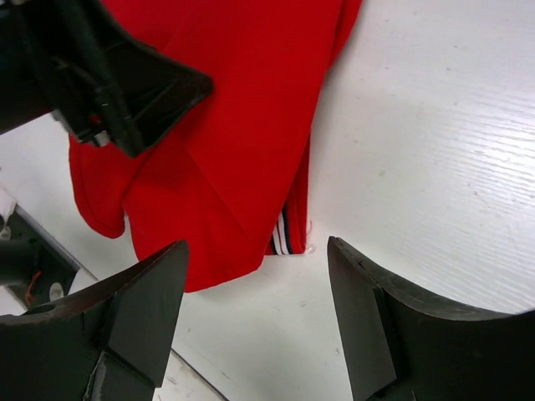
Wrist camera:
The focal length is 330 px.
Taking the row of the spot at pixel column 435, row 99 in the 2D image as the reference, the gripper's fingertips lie below it.
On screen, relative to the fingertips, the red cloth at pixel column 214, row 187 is higher.
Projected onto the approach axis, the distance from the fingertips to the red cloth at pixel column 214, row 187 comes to 8.8 cm.
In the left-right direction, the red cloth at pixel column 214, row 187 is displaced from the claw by 3.5 cm left.
